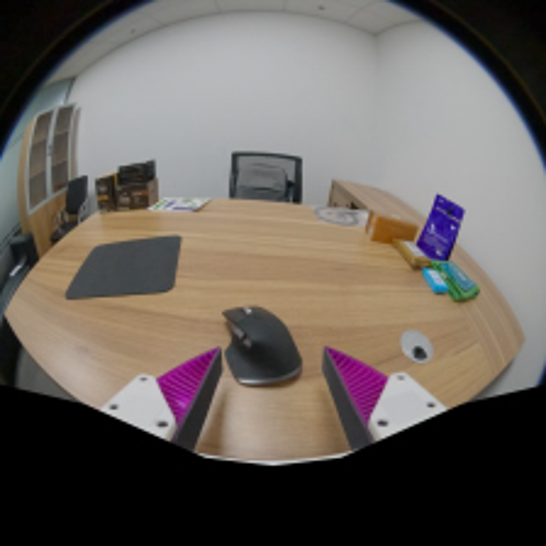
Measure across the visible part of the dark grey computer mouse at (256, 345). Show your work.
Physical size ≈ 7.5 cm
Endpoints: (229, 347), (293, 343)
Apparent size = √((293 - 229)² + (347 - 343)²) = 64 px
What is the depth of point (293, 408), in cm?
19.2
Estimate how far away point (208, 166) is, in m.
1.68
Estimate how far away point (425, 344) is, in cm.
26.3
